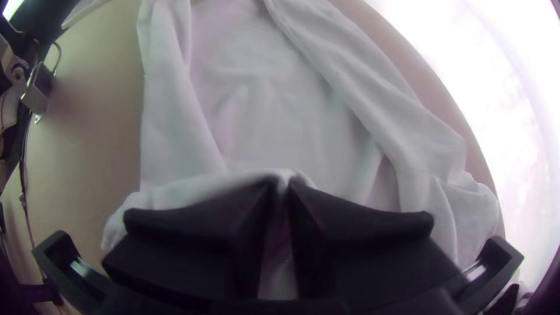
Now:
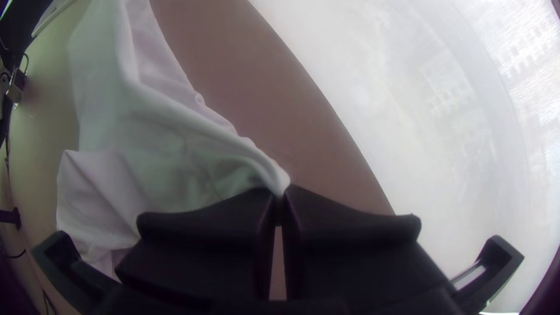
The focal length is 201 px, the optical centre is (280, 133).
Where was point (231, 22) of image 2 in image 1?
[406, 61]
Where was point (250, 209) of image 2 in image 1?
on the gripper
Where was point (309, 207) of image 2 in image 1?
on the gripper
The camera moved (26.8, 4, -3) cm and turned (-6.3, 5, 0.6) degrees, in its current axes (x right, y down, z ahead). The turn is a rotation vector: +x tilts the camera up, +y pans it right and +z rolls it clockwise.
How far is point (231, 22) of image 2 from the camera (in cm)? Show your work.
Match in image 1: (406, 61)
Lens distortion: too large to triangulate
Estimated depth ≈ 30.0 cm
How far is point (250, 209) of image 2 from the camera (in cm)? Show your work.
Match in image 1: it moves with the camera, so can't triangulate
Estimated depth ≈ 6.2 cm
